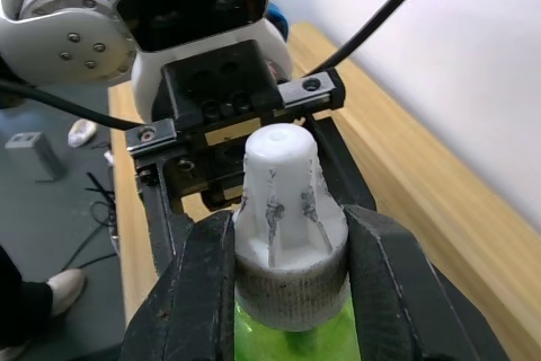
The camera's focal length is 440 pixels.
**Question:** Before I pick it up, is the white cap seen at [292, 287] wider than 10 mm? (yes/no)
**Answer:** yes

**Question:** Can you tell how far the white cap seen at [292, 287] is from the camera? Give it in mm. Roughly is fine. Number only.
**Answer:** 89

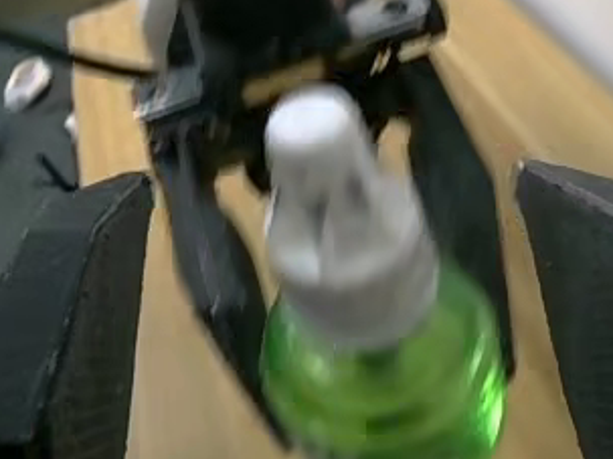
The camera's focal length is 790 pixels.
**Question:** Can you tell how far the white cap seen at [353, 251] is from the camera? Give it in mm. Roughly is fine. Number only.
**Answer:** 118

